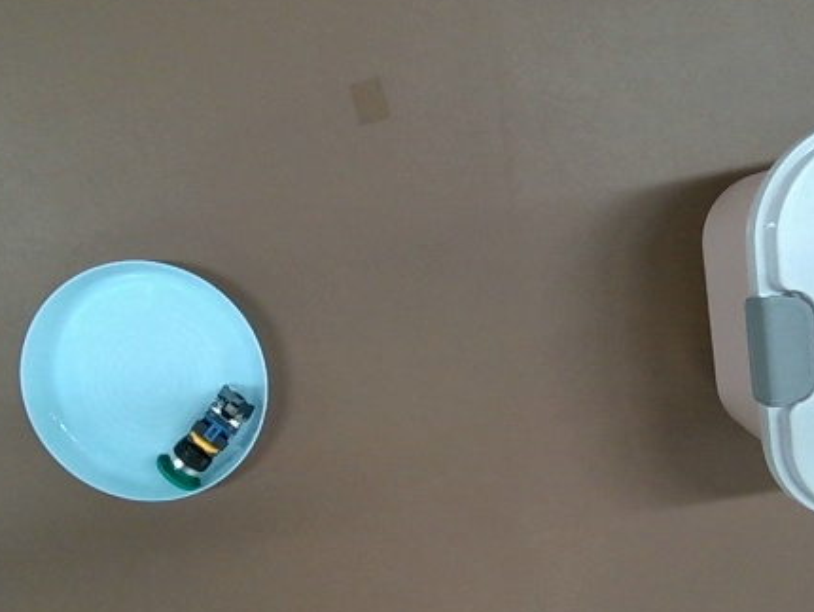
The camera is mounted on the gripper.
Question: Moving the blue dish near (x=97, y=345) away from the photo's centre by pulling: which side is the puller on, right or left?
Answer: left

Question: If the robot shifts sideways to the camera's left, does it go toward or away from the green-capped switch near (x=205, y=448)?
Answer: toward

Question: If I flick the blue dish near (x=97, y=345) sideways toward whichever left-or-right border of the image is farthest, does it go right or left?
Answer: right

